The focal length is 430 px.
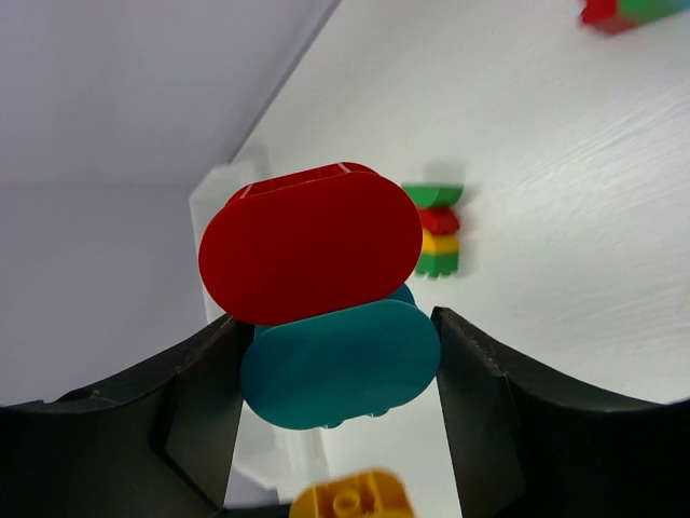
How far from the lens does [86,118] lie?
61.9 cm

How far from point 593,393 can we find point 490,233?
29.4cm

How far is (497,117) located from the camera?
1.105 ft

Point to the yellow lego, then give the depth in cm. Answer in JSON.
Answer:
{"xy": [352, 499], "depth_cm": 20.3}

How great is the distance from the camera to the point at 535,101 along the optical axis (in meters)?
0.310

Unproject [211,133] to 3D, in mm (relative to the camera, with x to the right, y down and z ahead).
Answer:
(-228, -218, 745)

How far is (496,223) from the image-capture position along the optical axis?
34.7 cm

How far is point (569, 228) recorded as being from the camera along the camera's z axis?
0.981 feet

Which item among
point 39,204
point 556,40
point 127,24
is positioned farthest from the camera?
point 39,204

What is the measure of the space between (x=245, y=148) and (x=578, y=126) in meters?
0.565

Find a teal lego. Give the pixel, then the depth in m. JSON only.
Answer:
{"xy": [340, 367], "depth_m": 0.128}

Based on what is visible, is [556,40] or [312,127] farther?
[312,127]

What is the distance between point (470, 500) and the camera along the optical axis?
10.4 cm

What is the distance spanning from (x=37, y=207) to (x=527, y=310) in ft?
2.668

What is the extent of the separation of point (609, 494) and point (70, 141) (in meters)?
0.793

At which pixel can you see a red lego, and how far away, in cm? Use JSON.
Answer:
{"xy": [309, 243], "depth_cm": 11.8}

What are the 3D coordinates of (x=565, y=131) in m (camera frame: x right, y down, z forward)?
(0.157, -0.088, 0.295)

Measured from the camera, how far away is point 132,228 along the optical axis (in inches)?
32.37

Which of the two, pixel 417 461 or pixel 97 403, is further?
pixel 417 461

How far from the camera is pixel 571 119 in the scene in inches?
11.44
